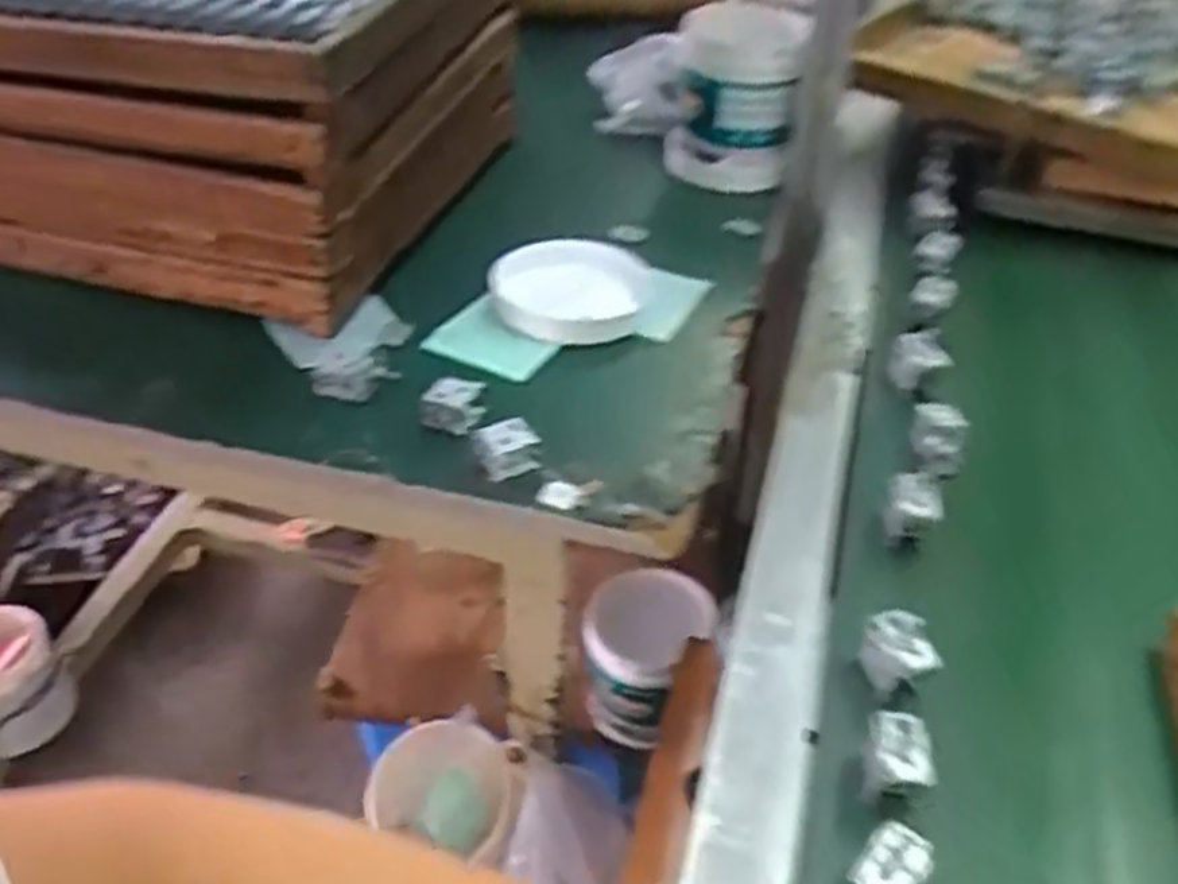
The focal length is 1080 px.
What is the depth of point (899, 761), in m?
0.54
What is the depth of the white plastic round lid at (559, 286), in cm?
85.3
